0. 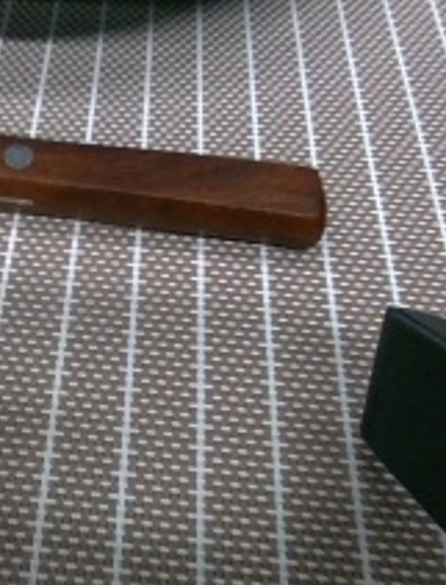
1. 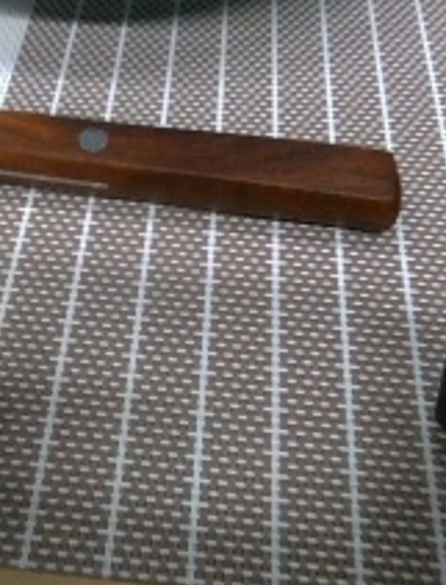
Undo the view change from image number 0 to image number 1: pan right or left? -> Right
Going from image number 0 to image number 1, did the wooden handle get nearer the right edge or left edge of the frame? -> Right edge
